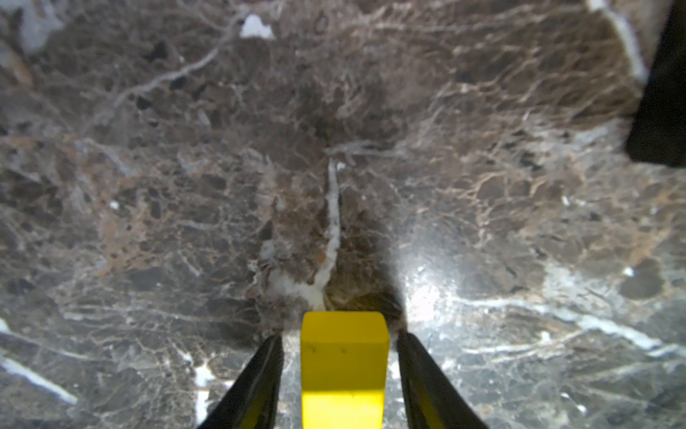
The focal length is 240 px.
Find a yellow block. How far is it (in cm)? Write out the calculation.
Location: (344, 338)
Opposite edges: (301, 370), (386, 370)
Size in the image = 386 − 301 = 85 px
Real size ≈ 2.7 cm
Distance = focal length × real size / size in the image = 240 × 2.7 / 85 = 7.6 cm
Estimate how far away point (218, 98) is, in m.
0.071
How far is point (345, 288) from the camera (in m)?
0.088
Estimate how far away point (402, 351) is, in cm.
9.0
